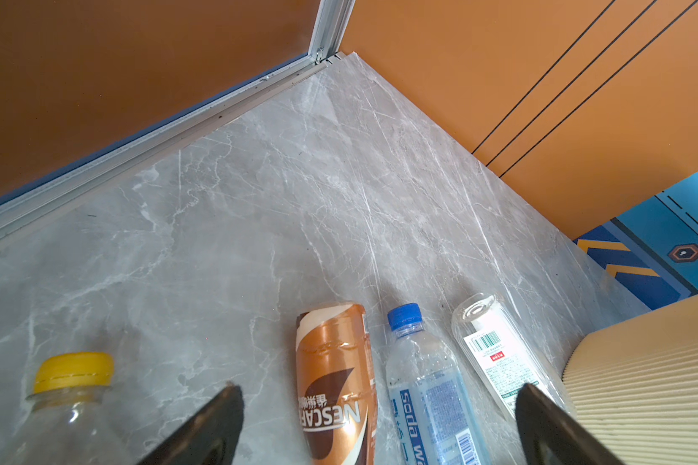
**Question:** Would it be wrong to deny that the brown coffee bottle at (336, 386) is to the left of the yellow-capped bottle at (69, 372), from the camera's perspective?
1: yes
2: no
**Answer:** 2: no

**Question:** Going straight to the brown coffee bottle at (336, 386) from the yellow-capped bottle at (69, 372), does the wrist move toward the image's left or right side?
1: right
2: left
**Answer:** 1: right

